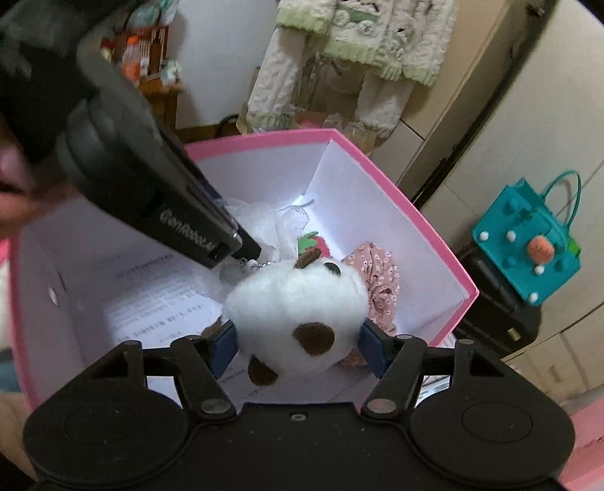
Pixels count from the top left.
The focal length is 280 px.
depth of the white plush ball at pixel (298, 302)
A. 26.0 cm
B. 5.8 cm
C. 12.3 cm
C

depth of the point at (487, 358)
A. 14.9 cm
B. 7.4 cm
B

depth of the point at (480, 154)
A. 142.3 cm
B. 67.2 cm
B

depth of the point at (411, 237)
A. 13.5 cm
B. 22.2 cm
B

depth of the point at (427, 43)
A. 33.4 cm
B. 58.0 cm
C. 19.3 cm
B

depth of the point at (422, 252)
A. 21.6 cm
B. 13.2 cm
A

